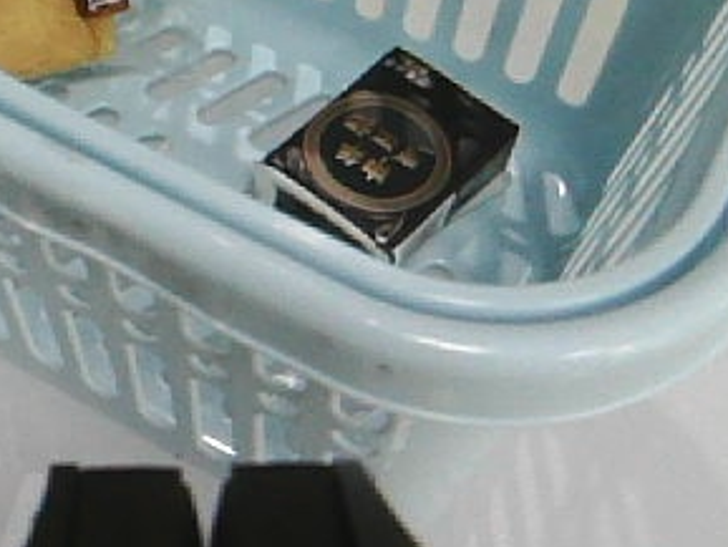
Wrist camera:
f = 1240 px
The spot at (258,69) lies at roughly 455mm from the camera.
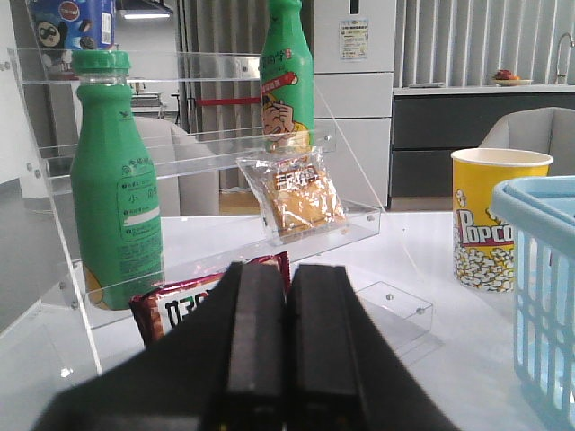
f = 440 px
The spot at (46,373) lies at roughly 452mm from the camera.
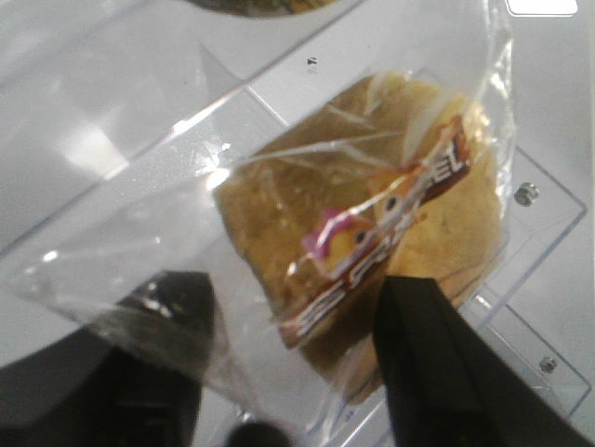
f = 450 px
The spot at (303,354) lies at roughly 114mm from the camera.
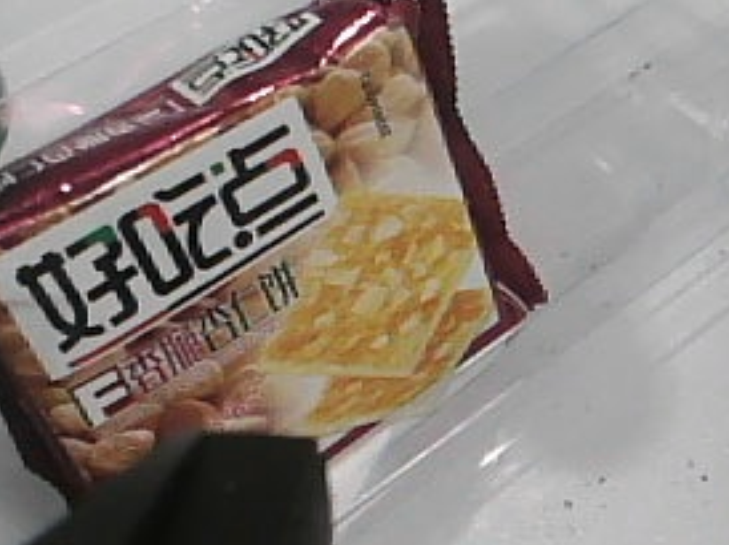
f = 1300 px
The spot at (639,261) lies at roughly 427mm from the camera.
